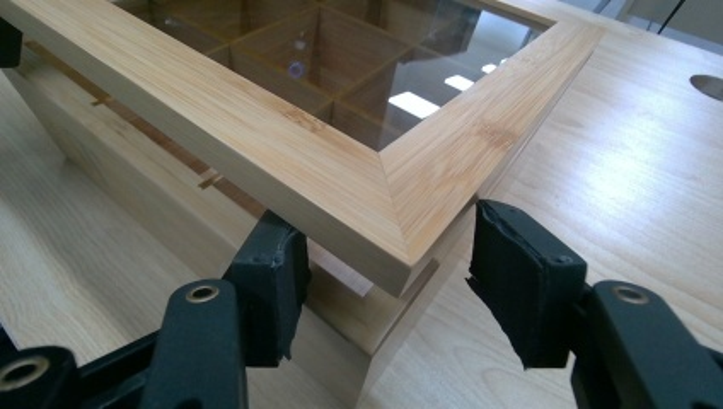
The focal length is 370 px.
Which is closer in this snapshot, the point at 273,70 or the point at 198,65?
the point at 198,65

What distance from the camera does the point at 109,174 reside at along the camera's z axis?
0.585 ft

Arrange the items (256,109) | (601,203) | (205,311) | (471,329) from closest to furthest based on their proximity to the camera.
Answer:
(205,311), (256,109), (471,329), (601,203)

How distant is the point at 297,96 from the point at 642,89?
1.124 feet

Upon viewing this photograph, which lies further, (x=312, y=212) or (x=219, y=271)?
(x=219, y=271)

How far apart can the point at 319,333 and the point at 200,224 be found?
46 millimetres

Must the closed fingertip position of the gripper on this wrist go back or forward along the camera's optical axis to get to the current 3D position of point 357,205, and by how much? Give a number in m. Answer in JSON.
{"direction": "back", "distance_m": 0.037}

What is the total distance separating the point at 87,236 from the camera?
0.645 feet

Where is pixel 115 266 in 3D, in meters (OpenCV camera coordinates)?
(-0.124, 0.032, 0.186)

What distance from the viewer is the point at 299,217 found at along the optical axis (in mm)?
80

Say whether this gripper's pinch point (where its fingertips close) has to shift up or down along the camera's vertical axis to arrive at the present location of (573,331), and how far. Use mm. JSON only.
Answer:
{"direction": "down", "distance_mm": 18}

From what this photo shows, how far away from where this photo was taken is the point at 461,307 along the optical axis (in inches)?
7.37

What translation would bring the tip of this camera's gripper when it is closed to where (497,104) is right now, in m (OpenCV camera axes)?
(0.038, -0.040, 0.014)

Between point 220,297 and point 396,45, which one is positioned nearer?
point 220,297

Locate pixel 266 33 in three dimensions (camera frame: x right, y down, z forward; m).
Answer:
(-0.052, -0.096, 0.206)

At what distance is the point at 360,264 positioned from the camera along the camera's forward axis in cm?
7.6

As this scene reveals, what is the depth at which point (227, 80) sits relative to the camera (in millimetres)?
96

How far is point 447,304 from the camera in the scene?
0.188 metres

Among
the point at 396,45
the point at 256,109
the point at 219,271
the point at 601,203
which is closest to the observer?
the point at 256,109

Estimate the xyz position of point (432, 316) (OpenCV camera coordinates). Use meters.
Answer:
(0.035, 0.056, 0.183)

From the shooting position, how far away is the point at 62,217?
0.203 meters

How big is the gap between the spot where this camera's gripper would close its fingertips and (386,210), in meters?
0.037

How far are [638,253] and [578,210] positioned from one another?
0.131 ft

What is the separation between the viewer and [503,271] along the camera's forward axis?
81mm

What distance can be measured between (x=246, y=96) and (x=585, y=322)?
8.8cm

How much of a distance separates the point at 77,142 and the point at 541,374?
244mm

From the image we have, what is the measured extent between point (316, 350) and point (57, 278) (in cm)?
15.2
